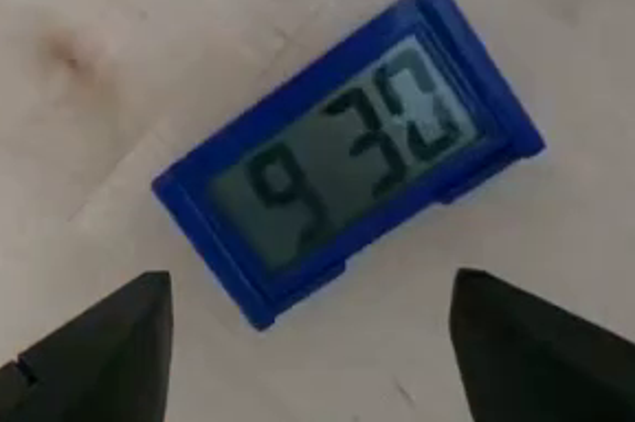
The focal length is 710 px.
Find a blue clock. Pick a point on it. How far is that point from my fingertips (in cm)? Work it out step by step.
Where the fingertips would meet: pixel (312, 295), depth ≈ 10.9 cm
Blue clock: pixel (350, 185), depth ≈ 14.1 cm
Ahead = object depth − fingertip depth = 14.1 − 10.9 = 3.2 cm
Right of the fingertips ≈ 1.1 cm
Down from the fingertips ≈ -1.6 cm
Straight-line distance = √(ahead² + right² + down²) = √(3.2² + 1.1² + (-1.6)²) = 3.7 cm
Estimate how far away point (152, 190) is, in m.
0.144
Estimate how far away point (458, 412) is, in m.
0.152
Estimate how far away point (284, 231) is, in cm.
14.3
